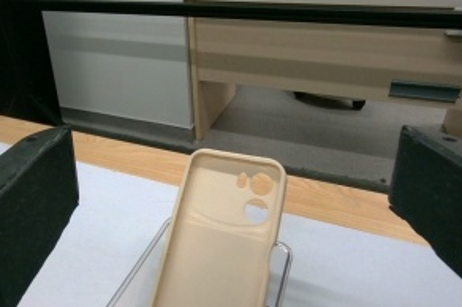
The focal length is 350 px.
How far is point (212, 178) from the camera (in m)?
0.28
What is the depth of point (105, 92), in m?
1.79
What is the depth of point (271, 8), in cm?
98.2
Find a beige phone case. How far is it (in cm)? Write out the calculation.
Position in the image: (223, 227)
Edges: (171, 224), (274, 243)
Size in the image = sqrt((274 - 171)^2 + (243 - 224)^2) = 105 px
Actual size ≈ 7.9 cm
Depth = focal length * actual size / size in the image = 350 * 7.9 / 105 = 26.3 cm
